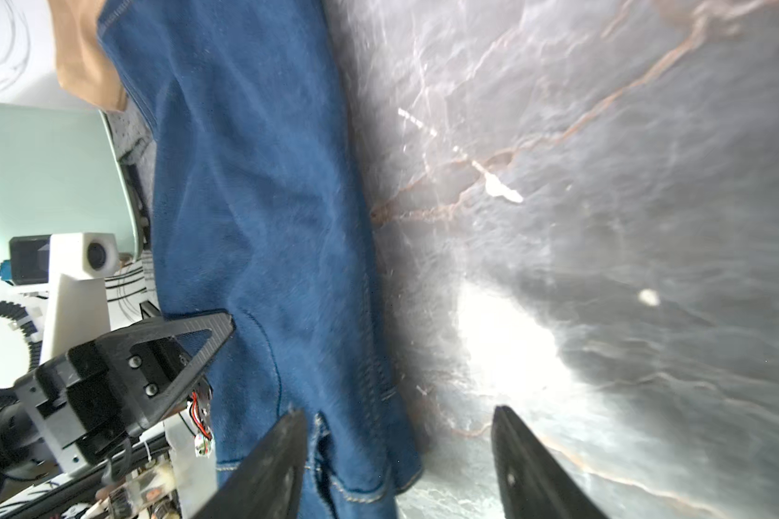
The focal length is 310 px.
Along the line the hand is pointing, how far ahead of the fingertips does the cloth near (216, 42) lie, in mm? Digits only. 152
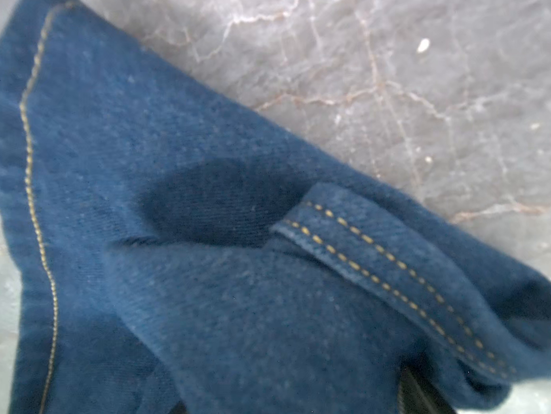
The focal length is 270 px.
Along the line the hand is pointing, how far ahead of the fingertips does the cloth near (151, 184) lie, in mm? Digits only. 23
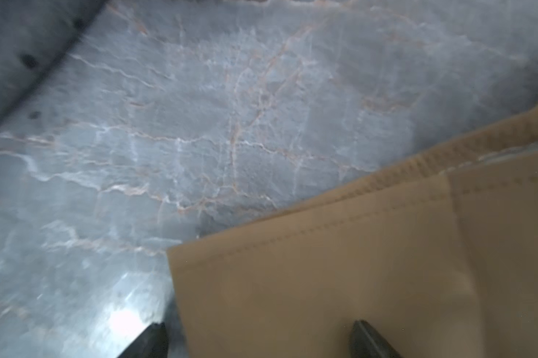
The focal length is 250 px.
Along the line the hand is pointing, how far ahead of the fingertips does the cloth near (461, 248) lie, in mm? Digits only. 16
